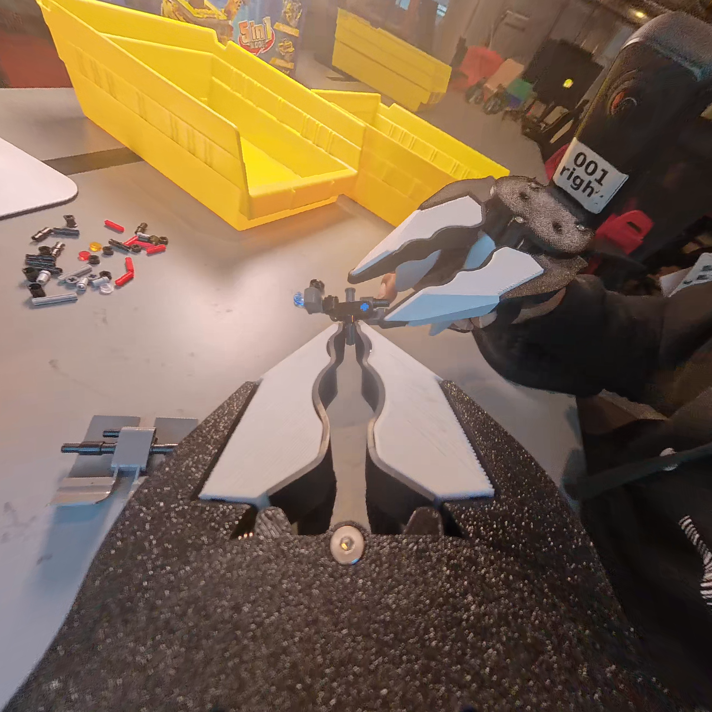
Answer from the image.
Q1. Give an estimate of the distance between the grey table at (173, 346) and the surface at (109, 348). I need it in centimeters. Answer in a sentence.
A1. My estimate is 3.8 cm.

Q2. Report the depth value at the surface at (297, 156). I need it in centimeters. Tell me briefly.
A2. Roughly 44.6 cm from the viewpoint.

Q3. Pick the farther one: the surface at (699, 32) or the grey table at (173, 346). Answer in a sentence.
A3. The grey table at (173, 346) is the more distant one.

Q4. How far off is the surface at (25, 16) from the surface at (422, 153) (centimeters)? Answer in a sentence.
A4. My estimate is 240.8 cm.

